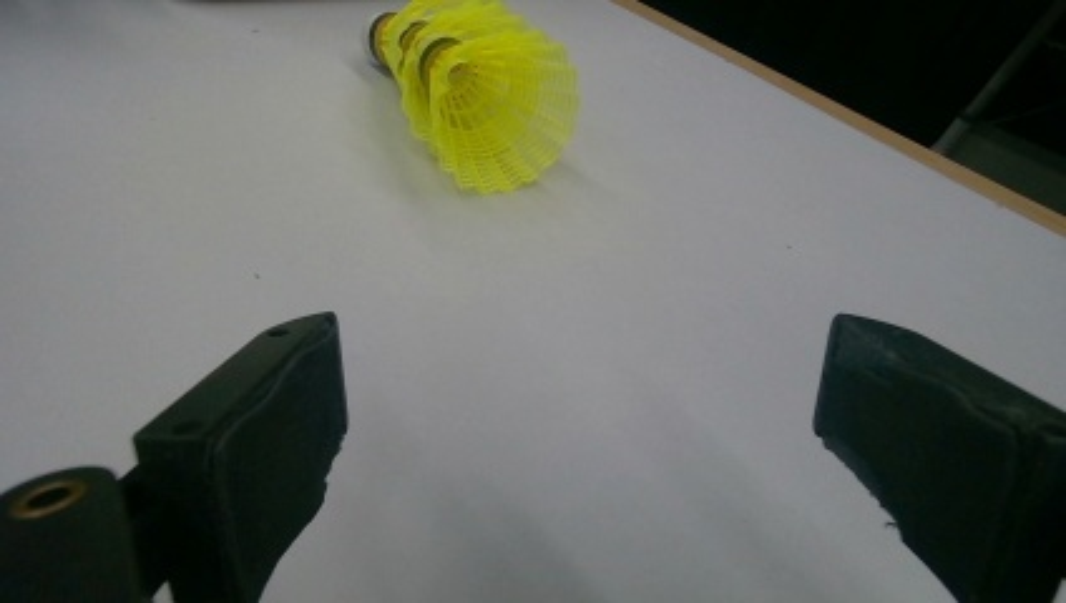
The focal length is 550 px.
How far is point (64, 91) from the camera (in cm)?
22.2
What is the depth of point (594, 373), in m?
0.17
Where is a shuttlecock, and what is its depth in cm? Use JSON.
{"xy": [486, 89], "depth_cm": 23.8}
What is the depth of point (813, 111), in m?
0.37
